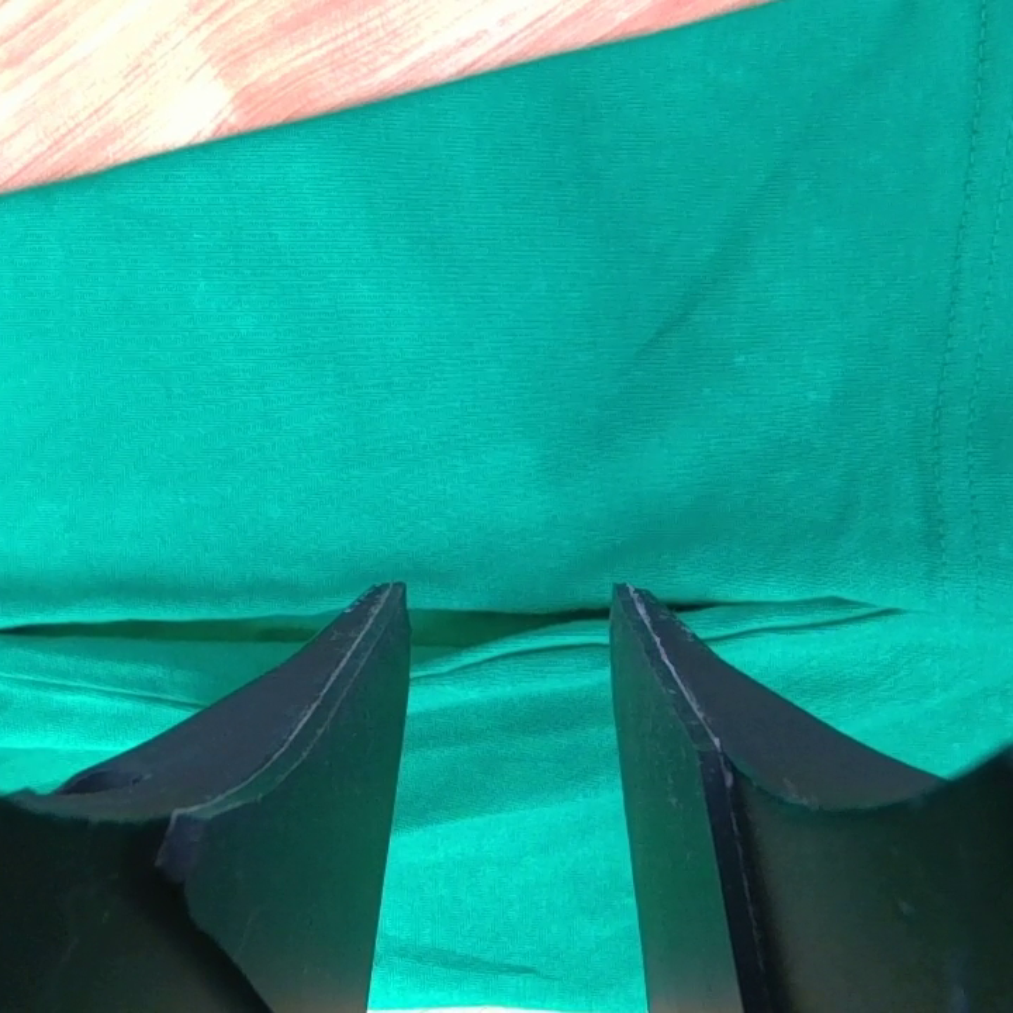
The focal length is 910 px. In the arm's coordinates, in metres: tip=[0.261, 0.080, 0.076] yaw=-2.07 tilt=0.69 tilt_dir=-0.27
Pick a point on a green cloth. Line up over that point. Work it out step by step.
Green cloth: pixel (705, 311)
Where the gripper would land: (558, 525)
Offset right in the image ~ 0.031 m
Offset up in the image ~ 0.048 m
Image right, in the arm's axes = (cos(yaw), sin(yaw)) = (cos(-2.07), sin(-2.07)) = (-0.479, -0.878)
Image up, in the arm's axes = (-sin(yaw), cos(yaw)) = (0.878, -0.479)
Move = offset right * image right + offset up * image up = 0.031 * (-0.479, -0.878) + 0.048 * (0.878, -0.479) = (0.027, -0.050) m
Target = tip + move = (0.261, 0.080) + (0.027, -0.050) = (0.288, 0.030) m
Length of the move = sqrt(0.027**2 + (-0.050)**2) = 0.057 m
Lined up to begin with (within 0.02 m)? 0.057 >= 0.02, so no
